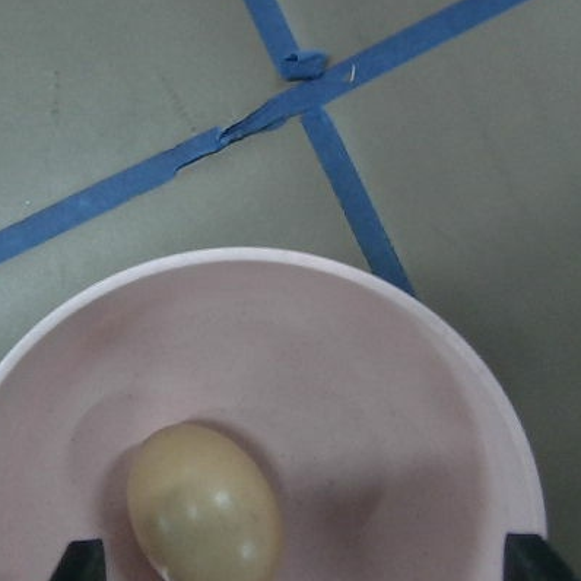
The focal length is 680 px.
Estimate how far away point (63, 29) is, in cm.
22.3
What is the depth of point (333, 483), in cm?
22.5
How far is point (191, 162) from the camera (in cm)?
22.5
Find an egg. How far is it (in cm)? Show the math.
Pixel: (206, 523)
Opposite edges: (145, 552), (265, 477)
Span in the image = sqrt((265 - 145)**2 + (552 - 477)**2) = 142 px
Actual span ~ 4.2 cm
Depth = focal length * actual span / span in the image = 680 * 4.2 / 142 = 20.1 cm
